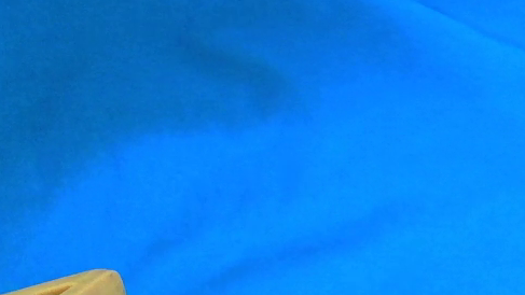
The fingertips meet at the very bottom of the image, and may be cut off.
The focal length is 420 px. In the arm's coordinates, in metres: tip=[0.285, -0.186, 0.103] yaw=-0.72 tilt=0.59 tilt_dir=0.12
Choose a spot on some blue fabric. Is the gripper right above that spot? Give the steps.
Blue fabric: pixel (331, 108)
Going straight down, the gripper lands at: (242, 209)
Offset right in the image ~ 0.037 m
Offset up in the image ~ 0.042 m
Image right, in the arm's axes = (cos(yaw), sin(yaw)) = (cos(-0.72), sin(-0.72)) = (0.752, -0.659)
Image up, in the arm's axes = (-sin(yaw), cos(yaw)) = (0.659, 0.752)
Move = offset right * image right + offset up * image up = 0.037 * (0.752, -0.659) + 0.042 * (0.659, 0.752) = (0.056, 0.007) m
Goal = tip + move = (0.285, -0.186) + (0.056, 0.007) = (0.341, -0.179) m
Length of the move = sqrt(0.056**2 + 0.007**2) = 0.056 m
Lined up (within 0.02 m)? 0.056 >= 0.02, so no
